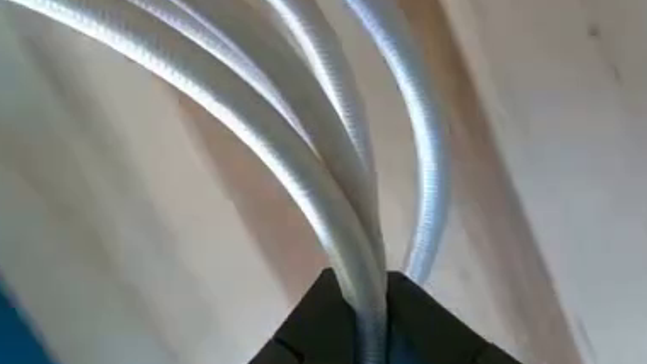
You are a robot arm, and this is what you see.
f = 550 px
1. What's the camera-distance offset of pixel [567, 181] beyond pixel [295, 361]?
8.0 cm
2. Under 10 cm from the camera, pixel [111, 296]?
no
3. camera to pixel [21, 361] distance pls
24.0 cm
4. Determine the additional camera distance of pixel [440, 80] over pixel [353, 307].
6.1 cm
